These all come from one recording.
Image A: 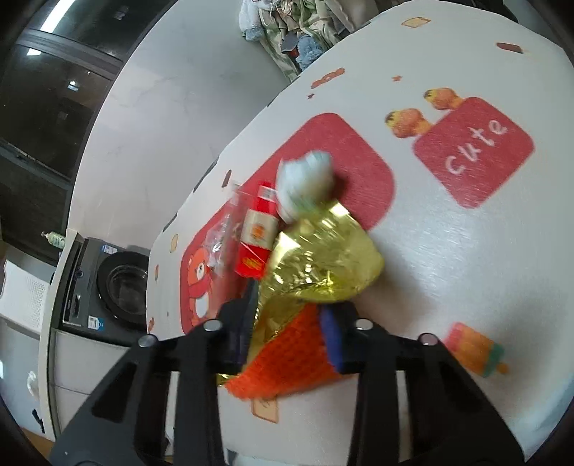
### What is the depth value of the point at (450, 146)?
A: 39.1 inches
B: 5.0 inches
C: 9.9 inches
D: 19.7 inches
B

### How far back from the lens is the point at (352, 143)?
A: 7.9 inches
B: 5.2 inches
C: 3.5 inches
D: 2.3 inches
A

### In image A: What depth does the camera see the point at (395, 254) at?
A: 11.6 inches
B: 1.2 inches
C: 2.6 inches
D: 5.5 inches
D

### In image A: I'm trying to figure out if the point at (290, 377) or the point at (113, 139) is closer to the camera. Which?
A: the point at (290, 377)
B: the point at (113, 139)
A

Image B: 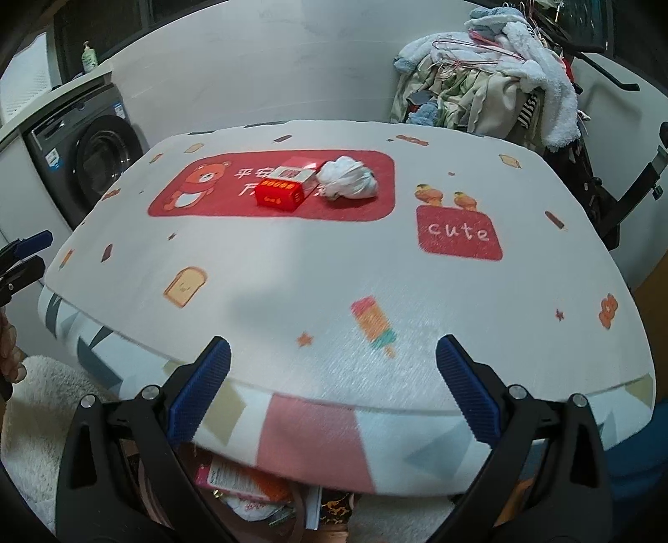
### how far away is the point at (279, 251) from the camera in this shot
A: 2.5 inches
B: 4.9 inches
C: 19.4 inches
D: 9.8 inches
D

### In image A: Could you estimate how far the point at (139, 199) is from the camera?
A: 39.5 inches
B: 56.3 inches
A

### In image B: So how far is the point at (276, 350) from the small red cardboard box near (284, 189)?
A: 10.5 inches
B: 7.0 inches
B

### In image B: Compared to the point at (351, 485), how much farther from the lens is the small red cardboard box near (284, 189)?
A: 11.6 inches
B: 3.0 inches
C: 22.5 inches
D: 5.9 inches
D

